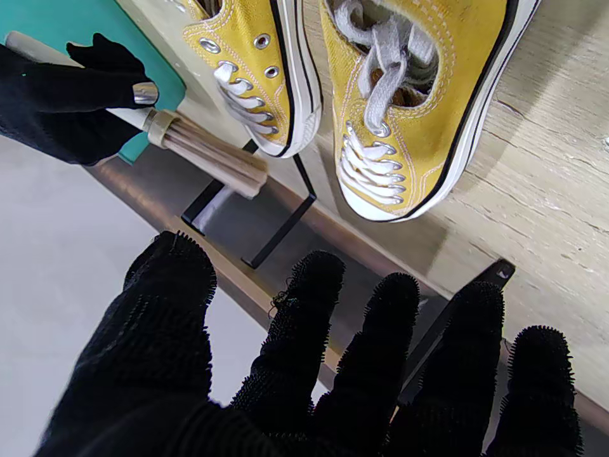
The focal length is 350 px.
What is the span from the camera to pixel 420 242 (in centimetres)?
39.6

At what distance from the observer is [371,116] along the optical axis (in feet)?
0.444

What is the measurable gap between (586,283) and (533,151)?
0.123m

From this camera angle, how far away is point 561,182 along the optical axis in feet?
0.561

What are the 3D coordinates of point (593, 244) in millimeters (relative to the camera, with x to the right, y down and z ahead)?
(167, 9, 188)

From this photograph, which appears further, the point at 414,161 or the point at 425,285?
the point at 425,285

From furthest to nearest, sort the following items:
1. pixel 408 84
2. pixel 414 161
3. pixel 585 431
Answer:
pixel 585 431, pixel 414 161, pixel 408 84

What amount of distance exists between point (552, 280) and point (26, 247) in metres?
0.859

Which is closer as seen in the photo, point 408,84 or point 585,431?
point 408,84

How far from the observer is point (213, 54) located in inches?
8.14

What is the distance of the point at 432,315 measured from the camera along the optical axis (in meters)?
0.495

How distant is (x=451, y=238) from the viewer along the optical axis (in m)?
0.327

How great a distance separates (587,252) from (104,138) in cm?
32.7

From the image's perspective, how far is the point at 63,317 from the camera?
64.3 centimetres

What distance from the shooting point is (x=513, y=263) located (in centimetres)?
27.3

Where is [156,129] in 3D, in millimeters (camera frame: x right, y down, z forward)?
(-96, -64, 236)

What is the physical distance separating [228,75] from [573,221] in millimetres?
223

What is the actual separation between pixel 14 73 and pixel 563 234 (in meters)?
0.332

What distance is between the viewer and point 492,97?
16.0 centimetres

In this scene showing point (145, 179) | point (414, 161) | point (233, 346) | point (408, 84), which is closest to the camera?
point (408, 84)

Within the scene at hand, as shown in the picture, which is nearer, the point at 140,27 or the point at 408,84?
the point at 408,84

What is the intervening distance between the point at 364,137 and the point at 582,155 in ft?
0.326

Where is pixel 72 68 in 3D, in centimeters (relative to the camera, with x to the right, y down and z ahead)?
(-13.3, -9.1, 21.1)
